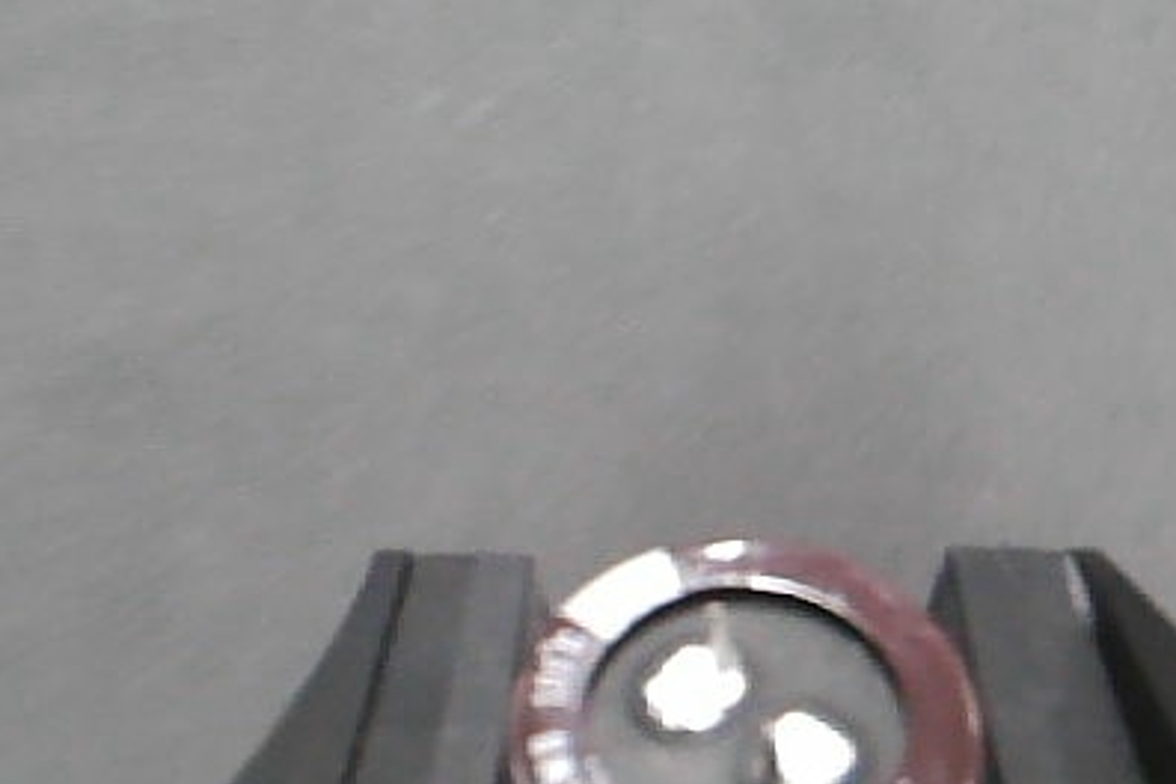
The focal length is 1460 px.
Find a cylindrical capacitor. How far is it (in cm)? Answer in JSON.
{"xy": [746, 761], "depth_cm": 8.9}
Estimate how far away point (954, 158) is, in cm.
47.0
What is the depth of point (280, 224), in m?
0.432
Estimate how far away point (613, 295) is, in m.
0.425
